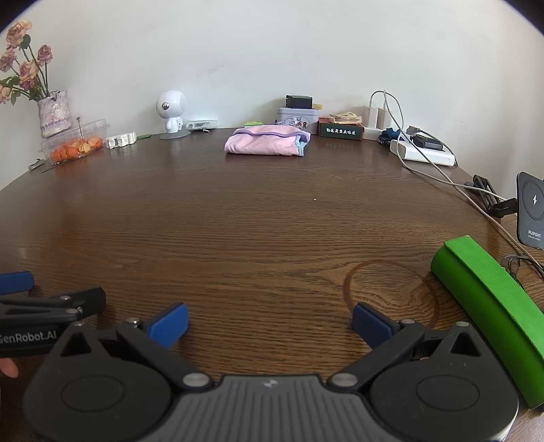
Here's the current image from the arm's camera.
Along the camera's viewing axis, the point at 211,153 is 44.1 cm out.
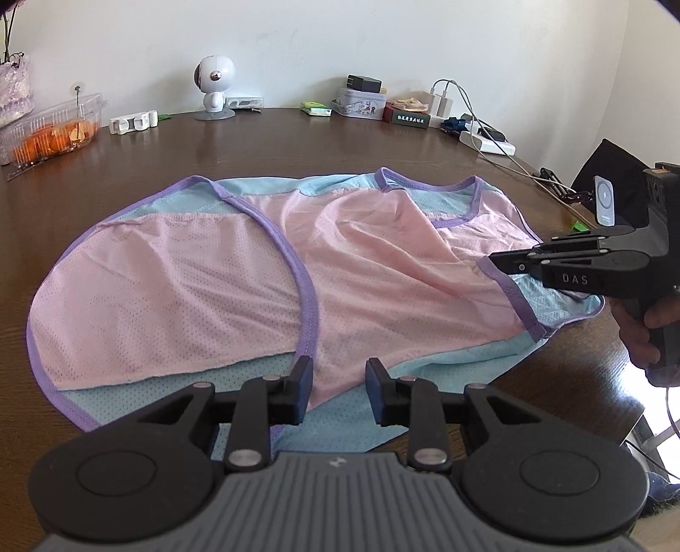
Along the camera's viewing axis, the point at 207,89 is 48.1 cm out.
